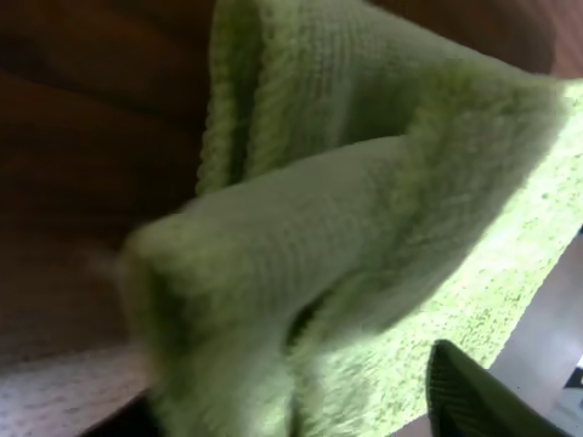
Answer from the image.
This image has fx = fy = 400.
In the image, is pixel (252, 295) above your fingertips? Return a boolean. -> True
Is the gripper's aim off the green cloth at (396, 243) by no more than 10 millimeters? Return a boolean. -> False
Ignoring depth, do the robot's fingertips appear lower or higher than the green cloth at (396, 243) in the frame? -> Lower
